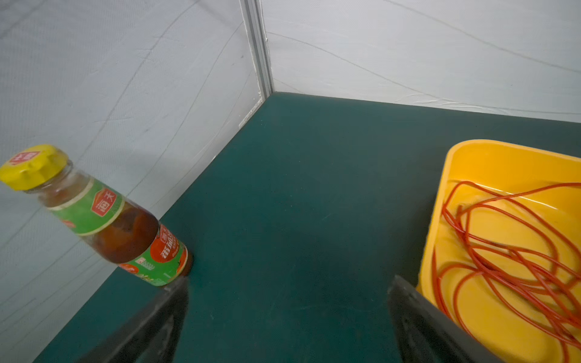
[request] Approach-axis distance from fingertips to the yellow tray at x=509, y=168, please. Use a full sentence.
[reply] The yellow tray lies ahead of the gripper tips, along the gripper axis, by 166 mm.
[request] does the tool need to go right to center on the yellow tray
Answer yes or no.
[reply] yes
